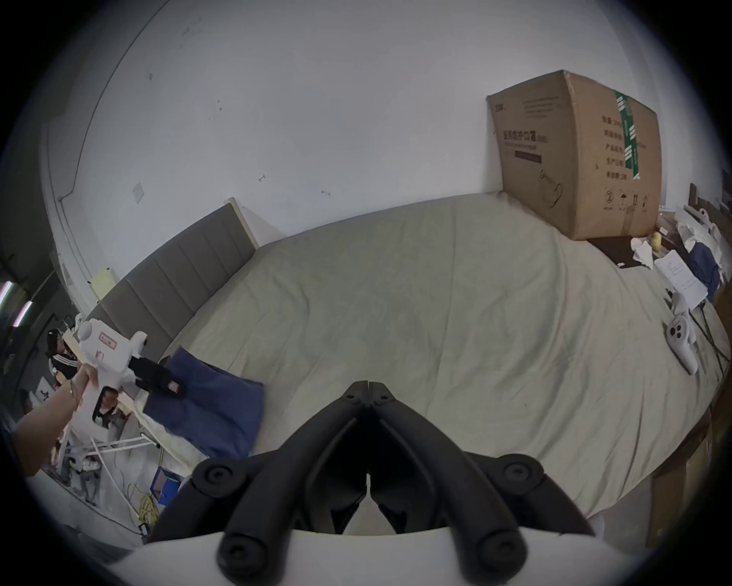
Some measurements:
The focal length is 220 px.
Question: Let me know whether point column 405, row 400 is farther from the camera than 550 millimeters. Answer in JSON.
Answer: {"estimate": false}

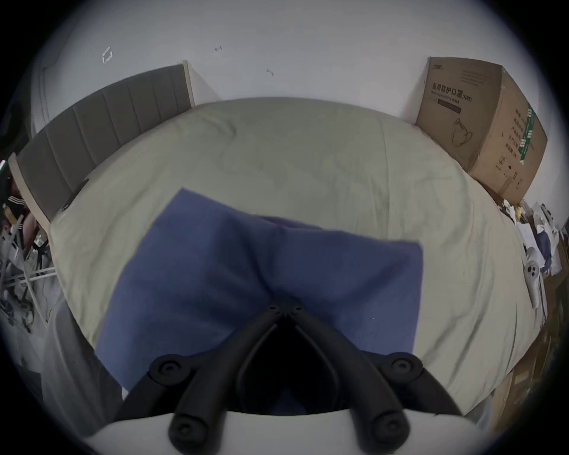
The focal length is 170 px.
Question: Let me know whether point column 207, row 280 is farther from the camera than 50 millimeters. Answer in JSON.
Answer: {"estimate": true}

